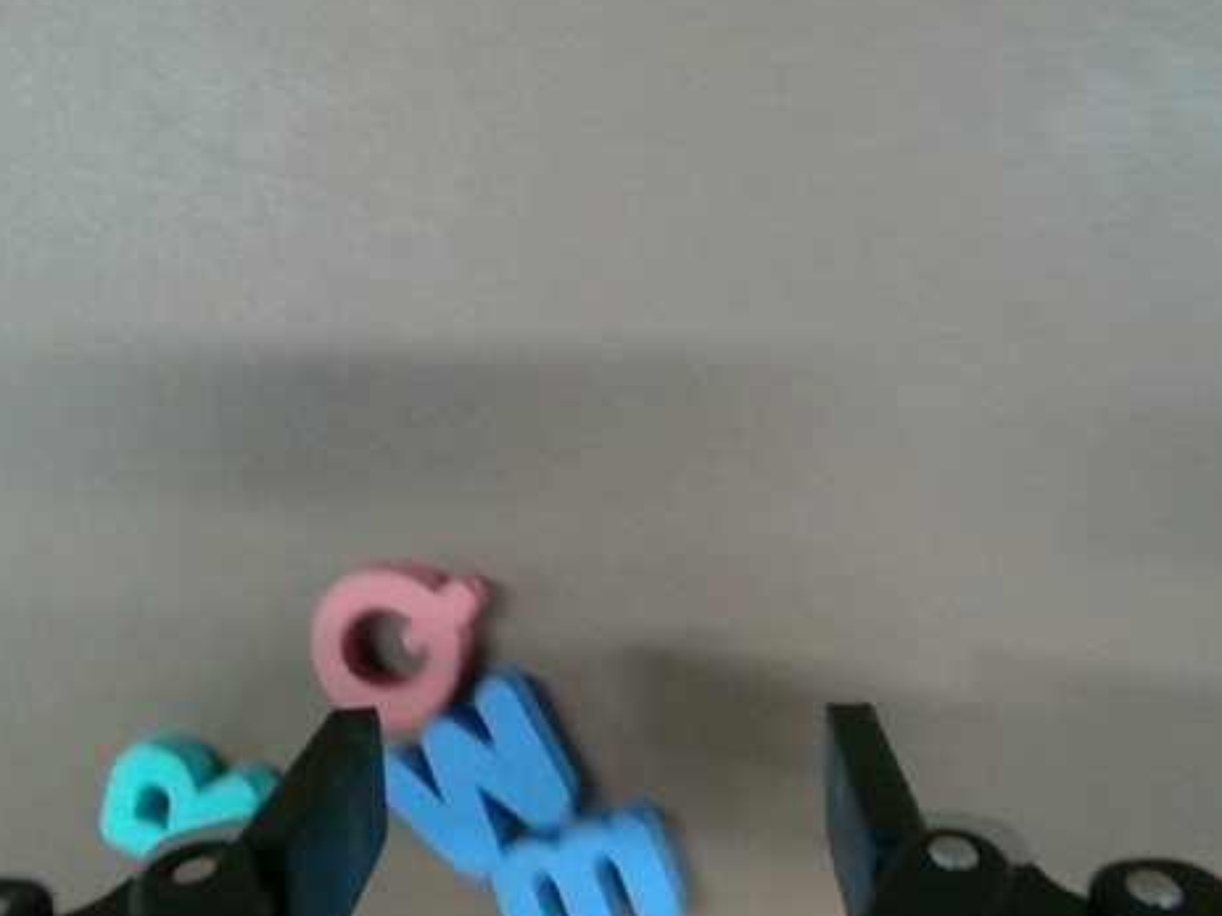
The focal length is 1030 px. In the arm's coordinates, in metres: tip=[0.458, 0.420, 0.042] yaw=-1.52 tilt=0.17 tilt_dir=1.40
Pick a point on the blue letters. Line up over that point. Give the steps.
Blue letters: at (537, 814)
Spot straight below the gripper: (652, 643)
Offset right in the image ≈ -0.023 m
Offset up in the image ≈ -0.033 m
Image right, in the arm's axes = (cos(yaw), sin(yaw)) = (cos(-1.52), sin(-1.52)) = (0.051, -0.999)
Image up, in the arm's axes = (-sin(yaw), cos(yaw)) = (0.999, 0.051)
Move = offset right × image right + offset up × image up = -0.023 × (0.051, -0.999) + (-0.033) × (0.999, 0.051) = (-0.034, 0.021) m
New position = tip + move = (0.458, 0.420) + (-0.034, 0.021) = (0.424, 0.441) m
Length of the move = √((-0.034)² + 0.021²) = 0.040 m
Lined up before moving (within 0.02 m)? 0.040 ≥ 0.02, so no
